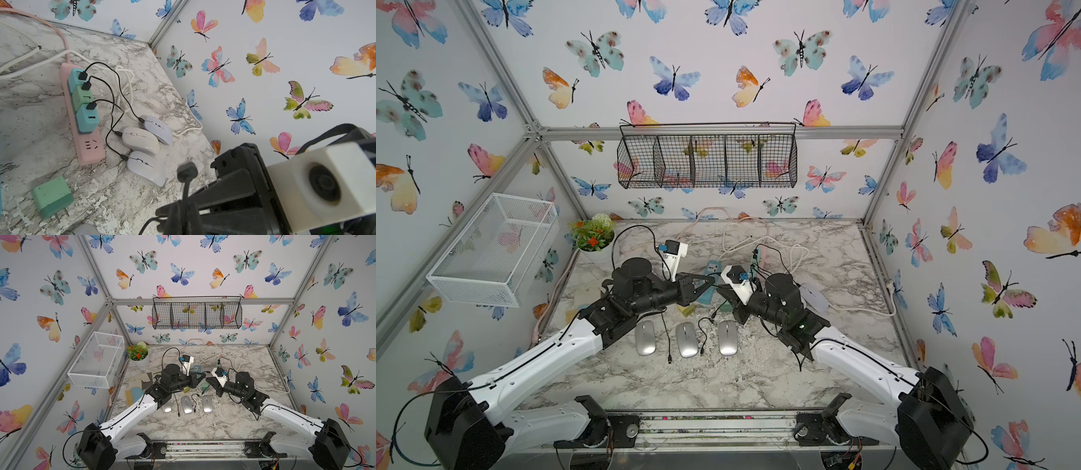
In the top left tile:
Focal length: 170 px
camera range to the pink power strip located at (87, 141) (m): 0.325
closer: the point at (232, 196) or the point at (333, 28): point at (232, 196)
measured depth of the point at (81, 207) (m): 0.289
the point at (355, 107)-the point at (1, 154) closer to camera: point at (1, 154)
